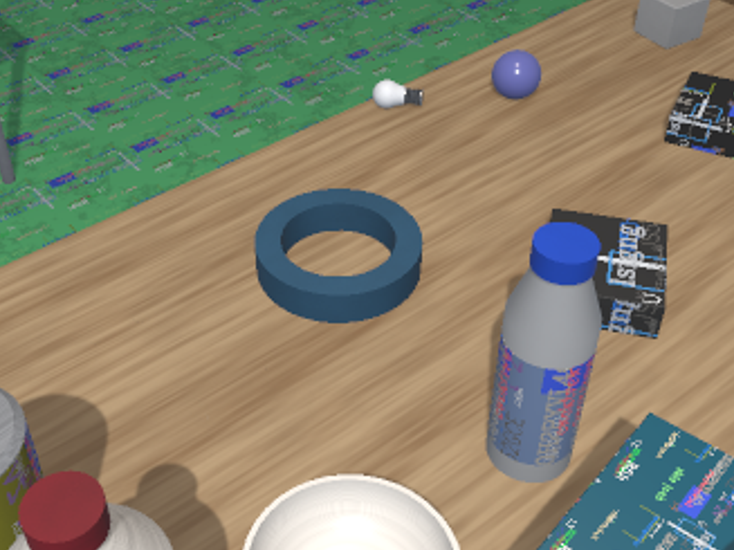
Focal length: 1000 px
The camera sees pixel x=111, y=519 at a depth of 361 mm.
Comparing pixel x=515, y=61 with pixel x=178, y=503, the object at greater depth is pixel x=515, y=61.
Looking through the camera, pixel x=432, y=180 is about 747 mm away.
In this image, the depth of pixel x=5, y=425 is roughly 407 mm.
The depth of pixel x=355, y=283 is 624 mm.
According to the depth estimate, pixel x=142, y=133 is 2246 mm from the camera.
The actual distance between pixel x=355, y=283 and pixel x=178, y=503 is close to 178 mm.
